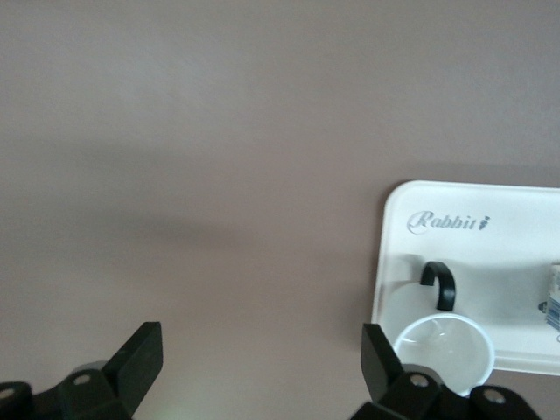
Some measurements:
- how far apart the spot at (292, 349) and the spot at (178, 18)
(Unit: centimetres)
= 41.3
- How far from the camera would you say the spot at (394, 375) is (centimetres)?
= 11.3
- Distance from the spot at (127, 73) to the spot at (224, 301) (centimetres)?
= 29.4
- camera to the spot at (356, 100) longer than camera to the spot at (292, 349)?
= No
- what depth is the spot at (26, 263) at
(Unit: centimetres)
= 45.2
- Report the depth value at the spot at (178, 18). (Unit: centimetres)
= 36.3
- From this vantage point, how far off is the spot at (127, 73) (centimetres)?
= 38.2
